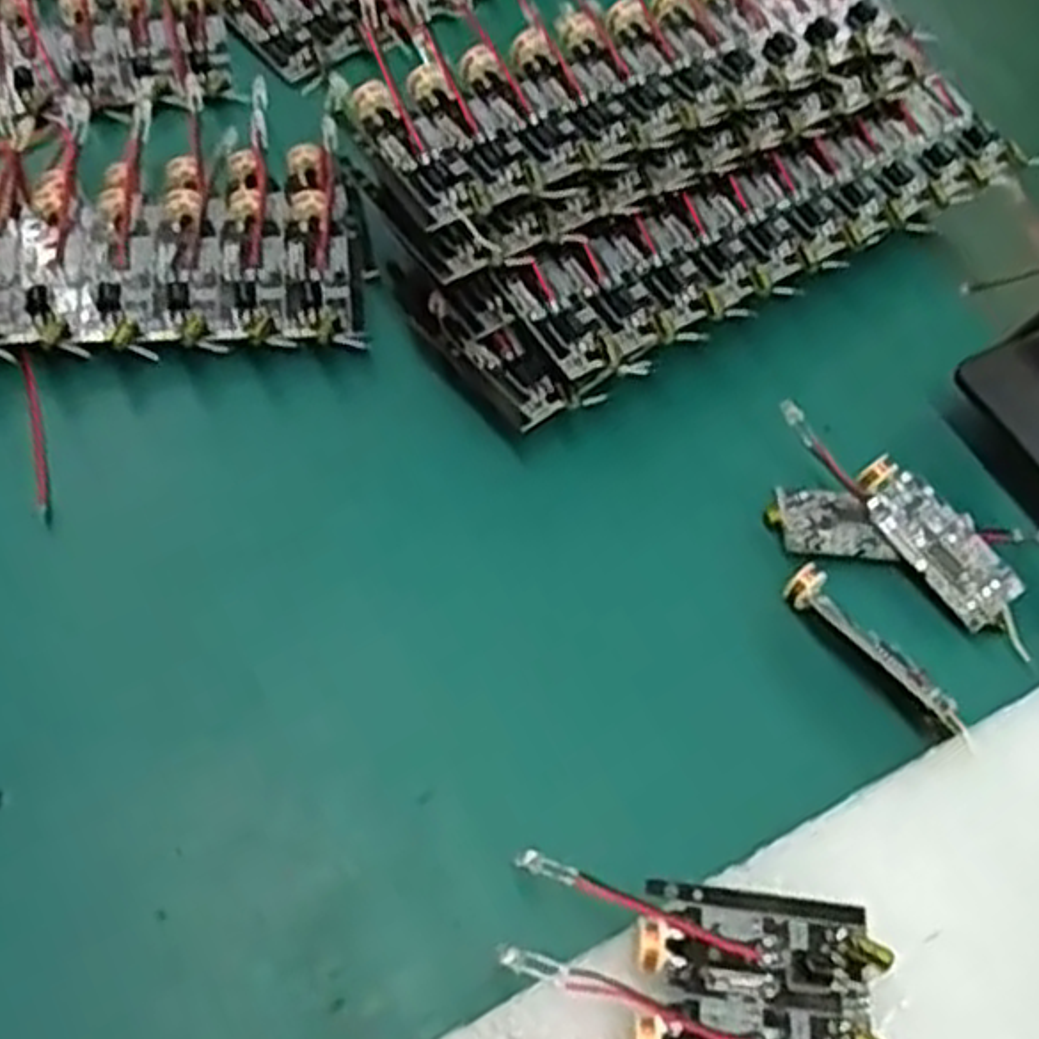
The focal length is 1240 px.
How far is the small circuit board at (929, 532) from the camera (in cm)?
28.5
